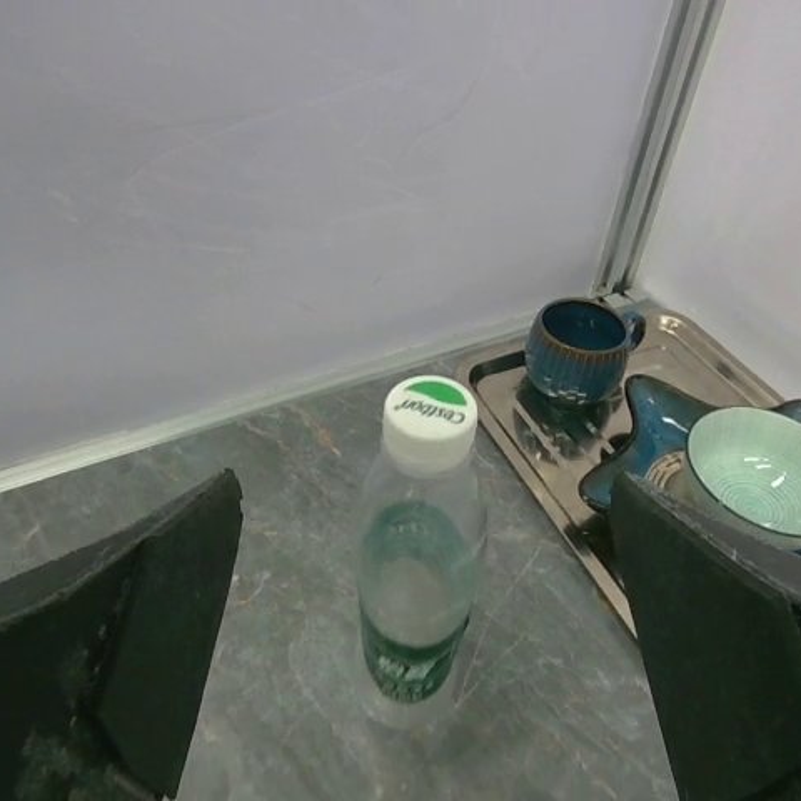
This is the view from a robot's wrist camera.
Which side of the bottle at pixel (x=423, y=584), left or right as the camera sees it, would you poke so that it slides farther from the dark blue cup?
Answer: Right
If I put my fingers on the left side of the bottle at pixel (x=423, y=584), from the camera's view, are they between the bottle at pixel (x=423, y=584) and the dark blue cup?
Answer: No
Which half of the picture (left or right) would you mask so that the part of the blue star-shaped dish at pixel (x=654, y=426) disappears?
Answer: Right
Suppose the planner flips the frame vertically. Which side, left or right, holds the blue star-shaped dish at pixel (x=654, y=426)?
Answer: Right
